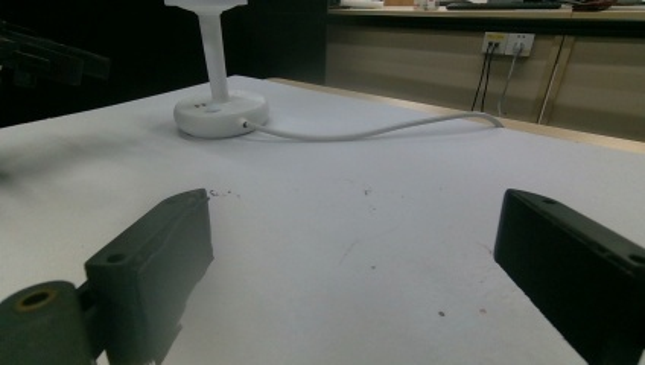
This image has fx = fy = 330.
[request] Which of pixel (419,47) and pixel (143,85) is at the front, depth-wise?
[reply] Pixel (143,85)
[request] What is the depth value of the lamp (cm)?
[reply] 40.9 cm
